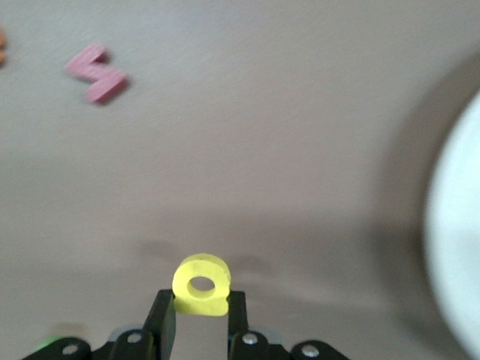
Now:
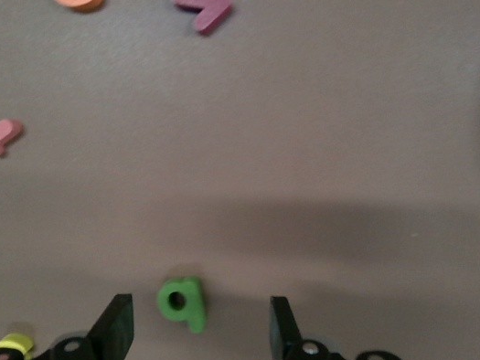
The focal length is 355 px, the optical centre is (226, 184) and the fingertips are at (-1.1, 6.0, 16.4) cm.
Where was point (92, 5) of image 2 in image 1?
out of view
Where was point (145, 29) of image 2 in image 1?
[40, 93]
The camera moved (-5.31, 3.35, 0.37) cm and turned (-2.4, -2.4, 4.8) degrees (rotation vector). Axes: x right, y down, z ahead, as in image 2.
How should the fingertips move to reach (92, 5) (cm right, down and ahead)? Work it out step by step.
Match in image 1: out of view, so can't triangulate
Depth ≈ 18.3 cm
Right of the camera ≈ -7.0 cm
Down from the camera ≈ -9.4 cm
From the fingertips = (right, down, depth) - fingertips = (-7.0, -9.4, 18.3) - (-1.1, 6.0, 16.4) = (-5.9, -15.4, 1.9) cm
Between the fingers? no
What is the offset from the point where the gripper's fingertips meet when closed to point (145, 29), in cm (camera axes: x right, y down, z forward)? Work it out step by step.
Match in image 1: (40, 93)
Lens distortion: small
Corrected for the turn = (40, 93) rotated by (2.4, 2.4, -4.8) degrees = (49, 94)
Disparity in x = 49 - 145 = -96 px
Pixels from centre = 49 - 226 = -177 px
Depth = (focal length * move right - pixels from centre * move ahead) / disparity = (355 * (-5.31) - (-177) * 0.37) / (-96) = (-1885.05 - (-65.49)) / (-96) = -1819.56 / (-96) = 19.0 cm
Right of the camera = (x - centre x) * depth / focal length = (145 - 226) * 19.0 / 355 = -4.3 cm
Down from the camera = (y - centre y) * depth / focal length = (29 - 184) * 19.0 / 355 = -8.3 cm
From the fingertips = (right, down, depth) - fingertips = (-4.3, -8.3, 19.0) - (-1.1, 6.0, 16.4) = (-3.2, -14.3, 2.6) cm
Between the fingers? no
